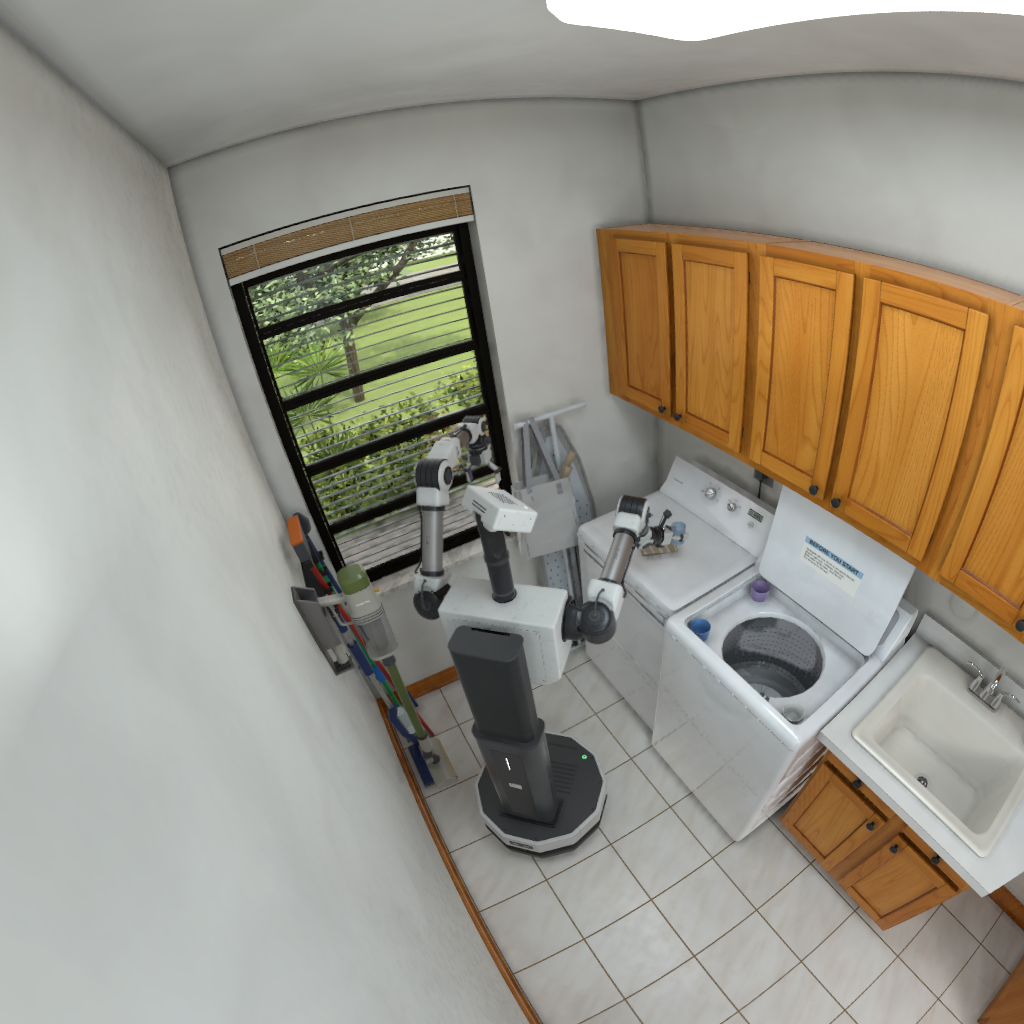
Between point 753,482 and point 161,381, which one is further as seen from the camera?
point 753,482

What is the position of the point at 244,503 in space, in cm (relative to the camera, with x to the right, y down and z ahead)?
(-70.8, -2.3, 124.2)

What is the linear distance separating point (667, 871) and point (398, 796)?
1181 millimetres

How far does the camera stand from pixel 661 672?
76.06 inches

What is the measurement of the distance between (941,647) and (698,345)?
143.9 cm

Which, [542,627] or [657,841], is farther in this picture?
[657,841]

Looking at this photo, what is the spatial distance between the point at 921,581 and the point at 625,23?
1.87 m

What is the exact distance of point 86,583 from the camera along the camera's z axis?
34.2 cm

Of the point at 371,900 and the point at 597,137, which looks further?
the point at 597,137

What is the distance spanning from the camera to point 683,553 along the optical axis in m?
2.05

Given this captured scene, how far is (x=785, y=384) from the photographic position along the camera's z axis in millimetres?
1411

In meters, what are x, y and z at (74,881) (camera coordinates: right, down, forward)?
(-0.253, 0.214, 0.165)

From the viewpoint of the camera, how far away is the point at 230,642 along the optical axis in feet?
2.30

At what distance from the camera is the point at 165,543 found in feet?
1.90

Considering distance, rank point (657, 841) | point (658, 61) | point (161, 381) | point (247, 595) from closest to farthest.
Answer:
point (161, 381), point (247, 595), point (658, 61), point (657, 841)

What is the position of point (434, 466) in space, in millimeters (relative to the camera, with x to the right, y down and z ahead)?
(-218, -128, 1434)

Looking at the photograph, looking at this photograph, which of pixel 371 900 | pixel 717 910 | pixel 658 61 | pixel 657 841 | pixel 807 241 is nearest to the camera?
pixel 371 900

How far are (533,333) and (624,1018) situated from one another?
9.196 ft

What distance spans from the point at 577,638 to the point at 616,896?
1.33 meters

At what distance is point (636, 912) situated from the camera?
1.62m

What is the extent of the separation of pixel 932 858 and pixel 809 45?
89.01 inches

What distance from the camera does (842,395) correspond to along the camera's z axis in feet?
4.02

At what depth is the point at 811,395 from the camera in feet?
4.37
